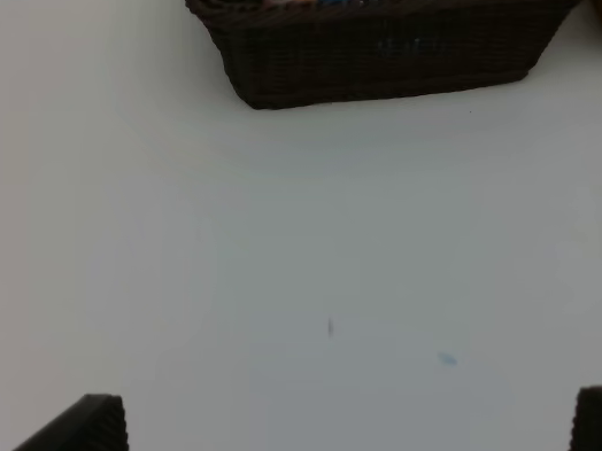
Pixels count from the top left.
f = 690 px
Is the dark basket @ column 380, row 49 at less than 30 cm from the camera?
No
